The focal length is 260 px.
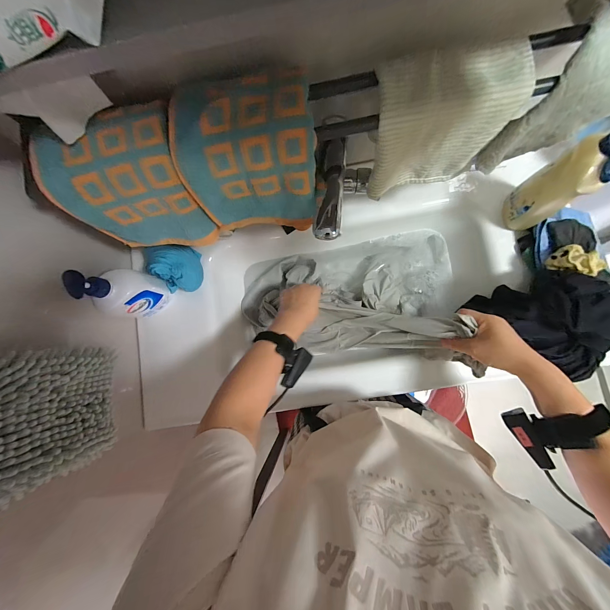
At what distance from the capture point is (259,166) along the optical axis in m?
0.307

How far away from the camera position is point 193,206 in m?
0.357

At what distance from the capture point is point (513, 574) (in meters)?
0.178

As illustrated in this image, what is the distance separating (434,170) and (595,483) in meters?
0.426

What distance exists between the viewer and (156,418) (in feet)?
1.766

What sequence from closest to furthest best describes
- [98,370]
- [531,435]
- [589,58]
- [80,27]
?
[80,27] → [589,58] → [531,435] → [98,370]

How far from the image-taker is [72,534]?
14.28 inches

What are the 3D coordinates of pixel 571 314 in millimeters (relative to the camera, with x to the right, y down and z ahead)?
(401, 15, 394)

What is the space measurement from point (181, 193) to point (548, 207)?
21.90 inches

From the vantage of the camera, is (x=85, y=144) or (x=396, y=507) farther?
(x=85, y=144)

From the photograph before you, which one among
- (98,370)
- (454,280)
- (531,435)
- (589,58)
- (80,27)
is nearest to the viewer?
(80,27)

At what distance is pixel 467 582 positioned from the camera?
6.73 inches

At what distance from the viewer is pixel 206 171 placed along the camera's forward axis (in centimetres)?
30.8

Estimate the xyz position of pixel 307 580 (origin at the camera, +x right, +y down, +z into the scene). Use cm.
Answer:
(0.2, 18.0, 17.1)

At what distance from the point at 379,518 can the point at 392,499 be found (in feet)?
0.077

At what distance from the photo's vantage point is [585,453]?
0.294 metres

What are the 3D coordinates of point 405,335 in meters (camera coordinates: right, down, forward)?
(0.185, 0.056, 0.483)

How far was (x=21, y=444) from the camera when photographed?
0.912ft

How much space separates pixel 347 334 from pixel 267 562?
1.363 feet

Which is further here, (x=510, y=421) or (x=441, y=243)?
(x=441, y=243)

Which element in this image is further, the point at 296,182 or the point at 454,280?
the point at 454,280

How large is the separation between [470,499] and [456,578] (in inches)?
2.91

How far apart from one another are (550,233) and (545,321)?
167mm
